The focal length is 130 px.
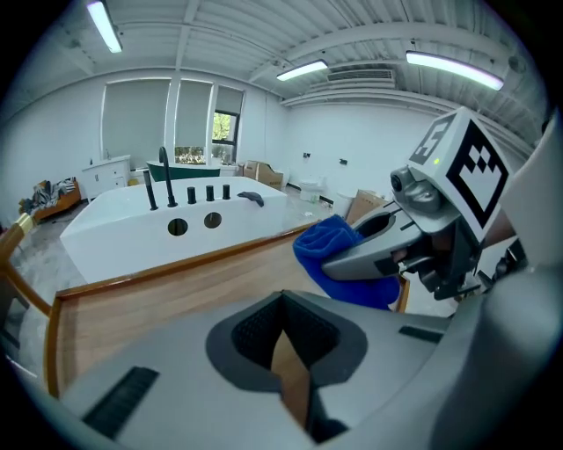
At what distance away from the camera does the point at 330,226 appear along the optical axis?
148mm

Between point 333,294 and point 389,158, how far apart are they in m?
3.18

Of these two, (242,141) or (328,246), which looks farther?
(242,141)

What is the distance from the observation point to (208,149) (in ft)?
9.73

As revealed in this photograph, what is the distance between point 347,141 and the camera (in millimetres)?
2572

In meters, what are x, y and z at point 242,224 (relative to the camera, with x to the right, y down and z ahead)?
(-0.270, -0.011, 0.899)

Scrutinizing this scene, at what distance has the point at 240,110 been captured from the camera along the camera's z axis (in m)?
2.85

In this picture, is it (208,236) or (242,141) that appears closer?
(208,236)

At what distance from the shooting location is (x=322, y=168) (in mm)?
3184

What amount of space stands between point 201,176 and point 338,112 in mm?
3365

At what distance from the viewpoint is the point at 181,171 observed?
1665 millimetres

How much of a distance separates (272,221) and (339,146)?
2897 millimetres

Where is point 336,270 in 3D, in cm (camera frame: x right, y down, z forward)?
(5.4, 4.4, 12.3)

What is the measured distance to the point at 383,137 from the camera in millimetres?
2017

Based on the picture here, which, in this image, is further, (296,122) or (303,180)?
(296,122)

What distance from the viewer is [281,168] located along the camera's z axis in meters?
4.23

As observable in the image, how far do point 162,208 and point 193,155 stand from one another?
11.093ft

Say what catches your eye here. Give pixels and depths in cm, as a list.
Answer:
- cloth (327,250): 13.0 cm
